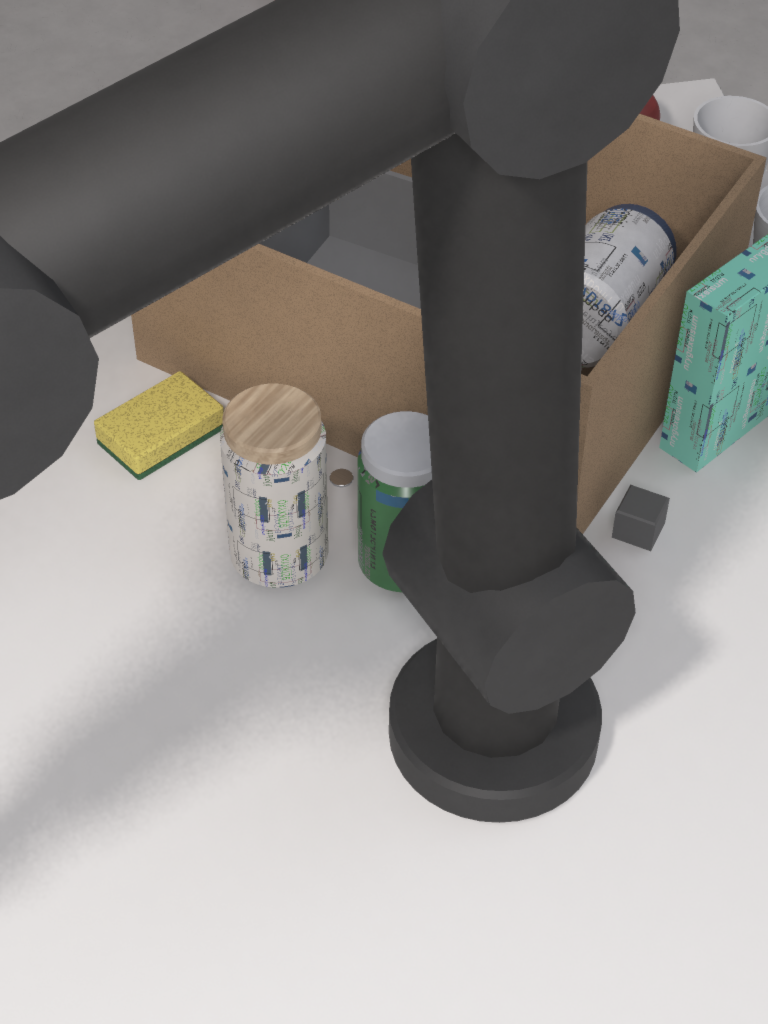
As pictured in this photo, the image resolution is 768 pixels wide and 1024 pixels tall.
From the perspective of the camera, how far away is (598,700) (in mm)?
1187

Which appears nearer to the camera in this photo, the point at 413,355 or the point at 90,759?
the point at 90,759

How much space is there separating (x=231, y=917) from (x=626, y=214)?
618 millimetres

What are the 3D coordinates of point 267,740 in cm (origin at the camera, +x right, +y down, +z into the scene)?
(-7.9, 15.5, 120.2)

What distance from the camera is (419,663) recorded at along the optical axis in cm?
120.3

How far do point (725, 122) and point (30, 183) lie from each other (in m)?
0.993

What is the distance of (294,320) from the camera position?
1314 millimetres

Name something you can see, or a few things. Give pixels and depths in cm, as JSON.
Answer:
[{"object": "jar", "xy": [275, 485], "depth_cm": 120.4}, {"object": "coin", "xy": [341, 477], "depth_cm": 136.5}]

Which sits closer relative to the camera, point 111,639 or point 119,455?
point 111,639

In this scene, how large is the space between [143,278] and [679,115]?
110.7 cm

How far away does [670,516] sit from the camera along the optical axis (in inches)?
52.87

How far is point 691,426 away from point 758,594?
5.62 inches

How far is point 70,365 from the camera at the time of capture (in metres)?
0.667

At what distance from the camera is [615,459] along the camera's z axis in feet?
4.352

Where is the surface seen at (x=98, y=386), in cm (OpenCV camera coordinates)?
(-23.1, -10.2, 143.3)

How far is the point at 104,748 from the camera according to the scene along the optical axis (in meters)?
1.197

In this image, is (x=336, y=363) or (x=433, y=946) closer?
(x=433, y=946)

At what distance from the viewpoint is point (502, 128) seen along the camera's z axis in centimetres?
73.4
